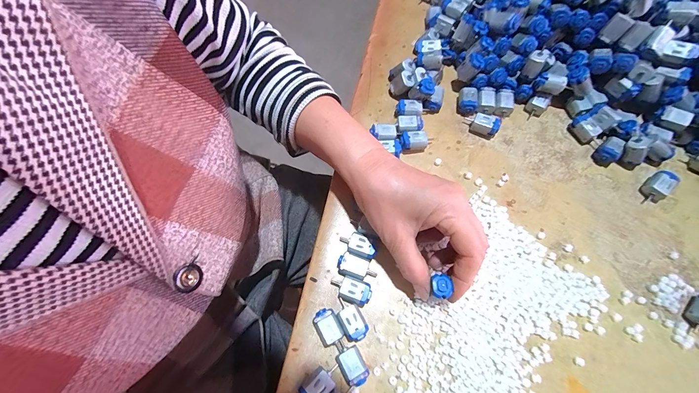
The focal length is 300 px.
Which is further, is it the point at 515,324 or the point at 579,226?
the point at 579,226

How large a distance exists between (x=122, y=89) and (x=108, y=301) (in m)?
0.148

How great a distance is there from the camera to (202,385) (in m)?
0.335

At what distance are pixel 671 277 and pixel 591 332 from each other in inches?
3.71

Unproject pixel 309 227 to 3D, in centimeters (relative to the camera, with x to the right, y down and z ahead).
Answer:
(-5.6, 4.3, 41.5)

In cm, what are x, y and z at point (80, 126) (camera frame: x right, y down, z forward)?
(-15.2, -4.0, 16.9)

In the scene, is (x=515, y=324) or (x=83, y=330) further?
(x=515, y=324)

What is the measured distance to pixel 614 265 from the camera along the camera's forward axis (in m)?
0.279

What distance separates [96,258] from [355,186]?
0.186 m

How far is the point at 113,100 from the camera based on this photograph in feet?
0.633

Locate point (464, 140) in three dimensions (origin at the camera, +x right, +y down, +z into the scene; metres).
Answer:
(0.126, -0.061, 0.329)

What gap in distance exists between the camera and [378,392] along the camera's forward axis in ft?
0.802

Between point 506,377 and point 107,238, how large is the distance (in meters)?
0.312

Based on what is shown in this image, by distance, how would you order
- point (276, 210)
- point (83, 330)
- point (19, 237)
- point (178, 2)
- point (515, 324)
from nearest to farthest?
point (19, 237), point (83, 330), point (178, 2), point (515, 324), point (276, 210)

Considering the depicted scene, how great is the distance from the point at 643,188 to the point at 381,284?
281 mm

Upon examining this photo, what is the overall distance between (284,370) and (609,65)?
1.398 ft

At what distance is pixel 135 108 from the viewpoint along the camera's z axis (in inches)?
8.06

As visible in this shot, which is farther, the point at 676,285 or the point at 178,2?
the point at 676,285

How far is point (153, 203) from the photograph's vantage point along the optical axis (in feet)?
0.738

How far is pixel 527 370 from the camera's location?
0.247 metres

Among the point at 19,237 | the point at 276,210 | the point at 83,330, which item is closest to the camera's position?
the point at 19,237

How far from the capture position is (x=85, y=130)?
6.78 inches

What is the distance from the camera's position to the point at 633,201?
301mm
